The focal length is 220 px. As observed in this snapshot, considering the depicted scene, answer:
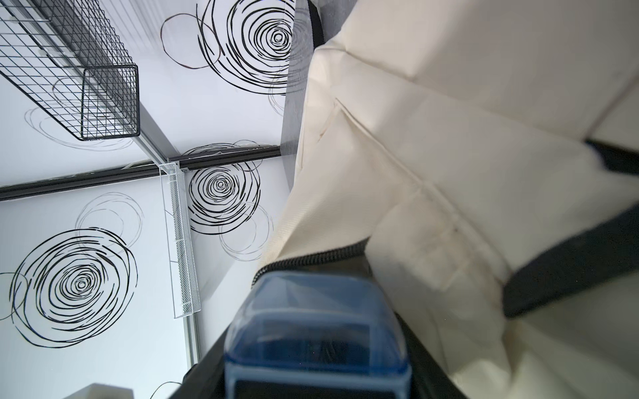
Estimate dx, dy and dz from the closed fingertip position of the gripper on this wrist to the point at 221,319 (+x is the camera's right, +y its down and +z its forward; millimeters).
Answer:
(-294, 310, 620)

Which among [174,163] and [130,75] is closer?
[130,75]

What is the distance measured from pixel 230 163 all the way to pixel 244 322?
872 mm

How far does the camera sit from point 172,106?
61.9 cm

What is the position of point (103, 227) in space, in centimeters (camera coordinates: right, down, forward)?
(-68.4, 9.0, 72.8)

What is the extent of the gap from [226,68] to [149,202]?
1.711 feet

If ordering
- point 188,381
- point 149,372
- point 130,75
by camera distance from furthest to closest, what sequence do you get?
1. point 149,372
2. point 130,75
3. point 188,381

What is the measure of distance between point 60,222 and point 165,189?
311 millimetres

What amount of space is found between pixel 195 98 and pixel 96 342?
2.329ft

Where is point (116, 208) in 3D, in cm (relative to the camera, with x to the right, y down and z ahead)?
(-66.0, 3.3, 75.1)

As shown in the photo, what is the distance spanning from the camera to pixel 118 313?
0.669 m

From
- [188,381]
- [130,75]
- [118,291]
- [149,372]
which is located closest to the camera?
[188,381]

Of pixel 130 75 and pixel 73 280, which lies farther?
pixel 73 280

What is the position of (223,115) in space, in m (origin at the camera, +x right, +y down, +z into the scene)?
(-0.280, -0.243, 0.701)

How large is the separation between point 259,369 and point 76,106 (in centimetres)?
72.1

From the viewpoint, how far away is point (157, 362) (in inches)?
25.61

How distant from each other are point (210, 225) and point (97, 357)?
44.4 centimetres

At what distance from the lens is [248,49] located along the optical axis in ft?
1.716

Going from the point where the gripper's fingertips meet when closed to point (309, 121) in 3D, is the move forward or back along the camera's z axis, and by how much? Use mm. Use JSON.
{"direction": "forward", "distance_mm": 119}

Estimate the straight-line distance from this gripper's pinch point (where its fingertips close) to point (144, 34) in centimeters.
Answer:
59.4

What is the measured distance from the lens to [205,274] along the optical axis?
29.37 inches

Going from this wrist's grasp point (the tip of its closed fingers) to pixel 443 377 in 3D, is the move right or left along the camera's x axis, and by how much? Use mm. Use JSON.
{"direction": "right", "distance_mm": 35}

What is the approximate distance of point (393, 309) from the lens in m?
0.093

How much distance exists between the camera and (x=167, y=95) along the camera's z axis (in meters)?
0.581

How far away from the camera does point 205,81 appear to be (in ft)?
1.891

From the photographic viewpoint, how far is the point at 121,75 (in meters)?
0.440

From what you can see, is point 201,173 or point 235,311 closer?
point 235,311
